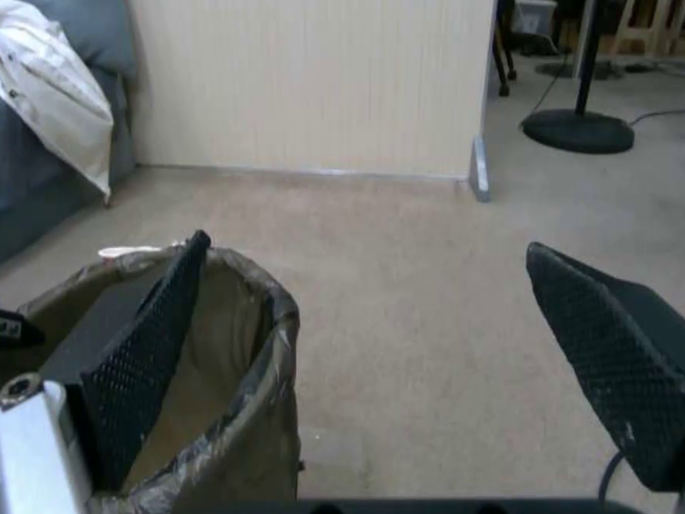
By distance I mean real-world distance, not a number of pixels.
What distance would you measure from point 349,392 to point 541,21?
328.2 centimetres

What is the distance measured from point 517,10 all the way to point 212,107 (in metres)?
2.77

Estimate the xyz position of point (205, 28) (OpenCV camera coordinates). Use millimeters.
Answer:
(-424, -533, 1167)

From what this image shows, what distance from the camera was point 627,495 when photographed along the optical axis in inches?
18.62

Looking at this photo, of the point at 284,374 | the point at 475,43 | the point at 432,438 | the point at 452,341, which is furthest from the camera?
the point at 475,43

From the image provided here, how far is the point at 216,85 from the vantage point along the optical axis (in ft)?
4.02

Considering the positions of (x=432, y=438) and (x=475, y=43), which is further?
(x=475, y=43)

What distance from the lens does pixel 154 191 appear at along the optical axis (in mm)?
1205

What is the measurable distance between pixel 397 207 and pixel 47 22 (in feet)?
3.40

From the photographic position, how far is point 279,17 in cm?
113.0

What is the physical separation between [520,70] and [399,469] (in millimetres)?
2635

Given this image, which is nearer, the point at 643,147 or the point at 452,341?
the point at 452,341

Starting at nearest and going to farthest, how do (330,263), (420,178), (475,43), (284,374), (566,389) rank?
1. (284,374)
2. (566,389)
3. (330,263)
4. (475,43)
5. (420,178)

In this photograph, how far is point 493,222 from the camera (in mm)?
1022

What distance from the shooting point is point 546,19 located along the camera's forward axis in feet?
9.86

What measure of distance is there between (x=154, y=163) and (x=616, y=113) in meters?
2.03

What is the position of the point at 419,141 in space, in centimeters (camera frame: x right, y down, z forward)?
(24.5, -27.4, 120.2)

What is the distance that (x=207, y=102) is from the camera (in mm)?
1249

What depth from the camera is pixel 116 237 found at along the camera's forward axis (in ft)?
3.28

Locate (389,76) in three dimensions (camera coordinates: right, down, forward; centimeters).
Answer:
(14.2, -41.0, 114.6)

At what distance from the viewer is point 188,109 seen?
126.7 cm

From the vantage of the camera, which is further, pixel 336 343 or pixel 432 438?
pixel 336 343

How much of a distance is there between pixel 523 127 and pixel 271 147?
1.07 metres
